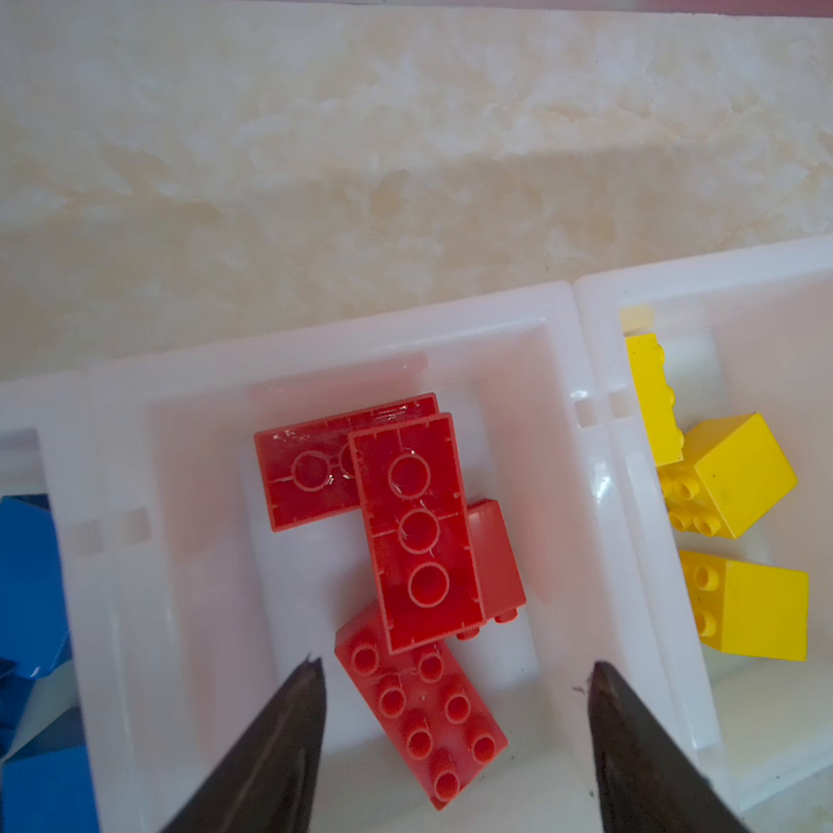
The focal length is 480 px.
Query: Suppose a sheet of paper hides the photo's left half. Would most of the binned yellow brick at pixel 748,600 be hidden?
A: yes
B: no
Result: B
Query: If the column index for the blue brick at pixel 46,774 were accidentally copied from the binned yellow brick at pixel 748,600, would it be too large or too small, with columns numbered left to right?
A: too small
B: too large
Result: B
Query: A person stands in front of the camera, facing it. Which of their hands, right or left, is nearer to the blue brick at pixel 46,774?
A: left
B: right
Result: B
